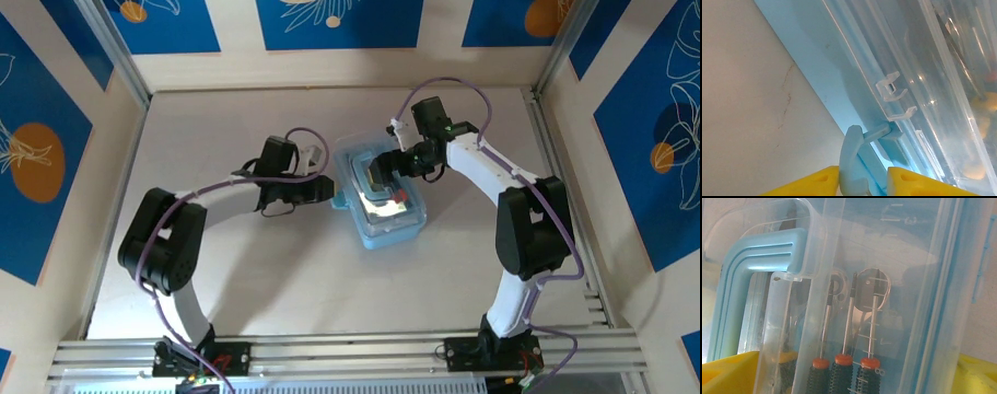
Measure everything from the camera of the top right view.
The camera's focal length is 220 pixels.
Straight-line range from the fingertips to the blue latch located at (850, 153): 0.012 m.
